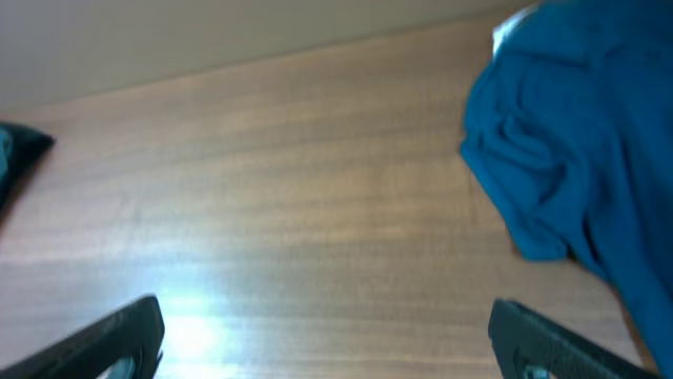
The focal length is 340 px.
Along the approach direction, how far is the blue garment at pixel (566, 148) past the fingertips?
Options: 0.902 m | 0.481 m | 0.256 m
0.256 m
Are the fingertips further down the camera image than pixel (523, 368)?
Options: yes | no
no
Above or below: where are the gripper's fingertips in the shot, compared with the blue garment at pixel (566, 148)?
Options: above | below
below
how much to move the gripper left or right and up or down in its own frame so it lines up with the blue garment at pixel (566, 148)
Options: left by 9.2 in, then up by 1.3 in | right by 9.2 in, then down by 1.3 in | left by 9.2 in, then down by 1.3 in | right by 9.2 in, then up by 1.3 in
right by 9.2 in, then down by 1.3 in
